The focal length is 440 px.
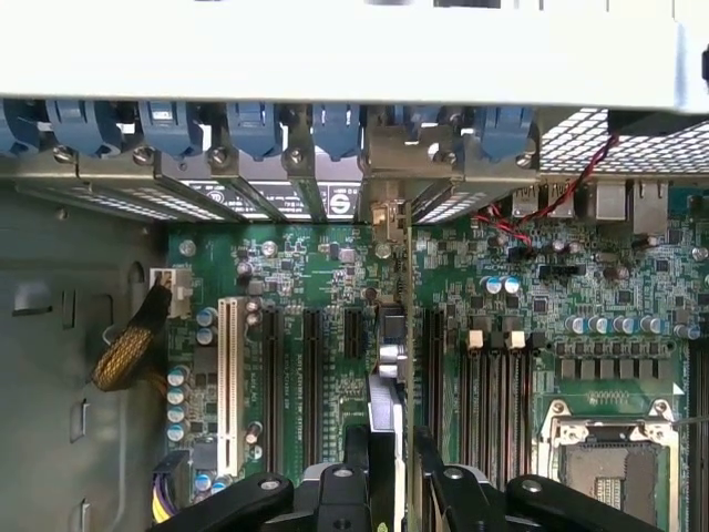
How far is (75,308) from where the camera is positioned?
0.16 meters

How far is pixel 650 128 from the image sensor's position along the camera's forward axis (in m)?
0.10

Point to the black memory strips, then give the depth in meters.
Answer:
[501, 388], 0.224 meters

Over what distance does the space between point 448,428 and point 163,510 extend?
5.48 inches

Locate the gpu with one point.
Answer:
[389,360]

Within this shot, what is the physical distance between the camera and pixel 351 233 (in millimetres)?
227

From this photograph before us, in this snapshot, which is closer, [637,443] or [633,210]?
[633,210]

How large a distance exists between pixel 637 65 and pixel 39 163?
137 mm

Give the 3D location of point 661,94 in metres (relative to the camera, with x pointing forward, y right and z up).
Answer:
(0.076, 0.055, 0.031)

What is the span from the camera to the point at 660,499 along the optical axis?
0.23 meters

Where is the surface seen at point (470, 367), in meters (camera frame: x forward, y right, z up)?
(0.224, 0.060, -0.049)

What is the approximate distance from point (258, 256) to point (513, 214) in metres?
0.13

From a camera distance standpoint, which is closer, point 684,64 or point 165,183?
point 684,64

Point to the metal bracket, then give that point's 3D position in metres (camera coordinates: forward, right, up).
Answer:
(387, 211), at (0.192, 0.015, 0.026)

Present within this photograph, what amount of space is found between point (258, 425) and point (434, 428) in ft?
0.29

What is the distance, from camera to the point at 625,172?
0.19 m

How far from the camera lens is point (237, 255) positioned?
8.85 inches

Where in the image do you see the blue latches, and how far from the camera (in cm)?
(254, 126), 10.2 cm

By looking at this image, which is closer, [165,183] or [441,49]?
[441,49]

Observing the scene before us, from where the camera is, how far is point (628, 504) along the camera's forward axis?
228 mm

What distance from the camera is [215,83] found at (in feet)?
0.24
